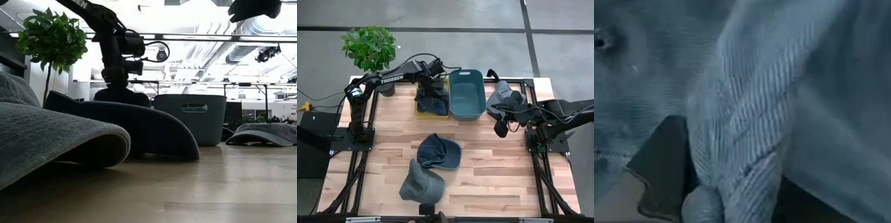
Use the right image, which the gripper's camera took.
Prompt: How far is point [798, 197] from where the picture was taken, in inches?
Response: Roughly 2.8 in from the viewpoint.

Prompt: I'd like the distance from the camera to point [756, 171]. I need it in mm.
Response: I'd say 71 mm.

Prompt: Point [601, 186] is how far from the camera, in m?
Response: About 0.118 m from the camera.

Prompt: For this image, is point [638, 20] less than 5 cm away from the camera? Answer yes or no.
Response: No.

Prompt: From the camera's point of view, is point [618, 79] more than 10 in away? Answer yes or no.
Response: No.

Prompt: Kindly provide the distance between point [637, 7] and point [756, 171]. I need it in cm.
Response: 6.6 cm

